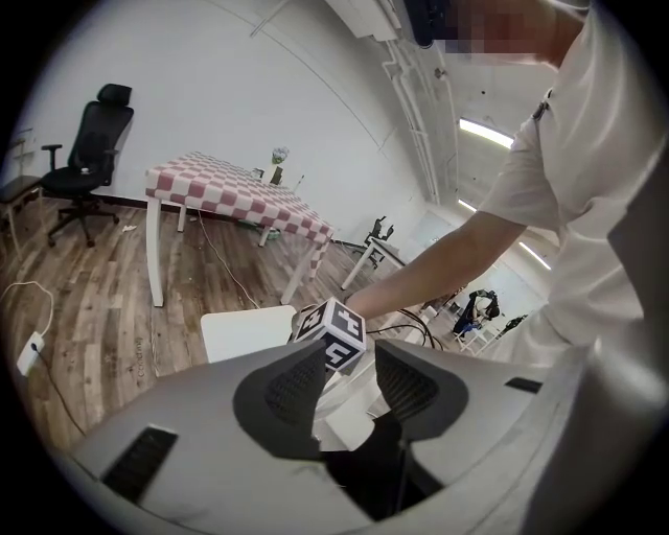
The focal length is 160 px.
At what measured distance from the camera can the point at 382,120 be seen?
6.158 feet

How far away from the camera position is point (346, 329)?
0.562 feet

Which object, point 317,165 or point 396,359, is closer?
point 396,359

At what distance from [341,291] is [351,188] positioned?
1697mm

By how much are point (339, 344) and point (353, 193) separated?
271.1cm

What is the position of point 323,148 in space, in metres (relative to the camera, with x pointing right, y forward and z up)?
(-0.234, 1.721, 1.462)

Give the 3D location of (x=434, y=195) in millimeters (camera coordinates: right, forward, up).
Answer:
(2565, 3838, 1922)

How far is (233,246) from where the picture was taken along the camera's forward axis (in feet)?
4.44

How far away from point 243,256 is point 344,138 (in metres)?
1.92

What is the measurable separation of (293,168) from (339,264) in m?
1.44

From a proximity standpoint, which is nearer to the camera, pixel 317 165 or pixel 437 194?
pixel 317 165

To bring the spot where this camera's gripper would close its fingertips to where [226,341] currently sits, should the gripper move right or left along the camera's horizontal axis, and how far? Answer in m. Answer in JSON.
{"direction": "left", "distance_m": 0.387}

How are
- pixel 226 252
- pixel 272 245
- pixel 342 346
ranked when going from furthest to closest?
pixel 272 245, pixel 226 252, pixel 342 346

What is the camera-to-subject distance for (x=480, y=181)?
2666 millimetres

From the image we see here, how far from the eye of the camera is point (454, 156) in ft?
8.31

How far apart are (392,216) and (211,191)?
147.21 inches

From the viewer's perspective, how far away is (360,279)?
7.663 ft

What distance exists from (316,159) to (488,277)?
4649 mm

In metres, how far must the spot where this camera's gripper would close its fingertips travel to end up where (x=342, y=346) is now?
0.07

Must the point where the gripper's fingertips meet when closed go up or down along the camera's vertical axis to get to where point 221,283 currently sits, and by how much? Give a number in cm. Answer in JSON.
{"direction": "down", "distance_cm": 8.2}

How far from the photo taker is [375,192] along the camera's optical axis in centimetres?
284.1

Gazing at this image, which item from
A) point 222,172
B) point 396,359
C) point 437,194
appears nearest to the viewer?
point 396,359

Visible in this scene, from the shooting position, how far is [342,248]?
3.09 m

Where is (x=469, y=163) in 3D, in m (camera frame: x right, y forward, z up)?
(2.683, 2.432, 2.134)

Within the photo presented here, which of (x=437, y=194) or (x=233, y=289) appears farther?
(x=437, y=194)

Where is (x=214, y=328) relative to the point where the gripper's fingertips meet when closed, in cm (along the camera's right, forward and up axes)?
(-43.2, 31.2, -16.0)

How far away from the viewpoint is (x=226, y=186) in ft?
1.79
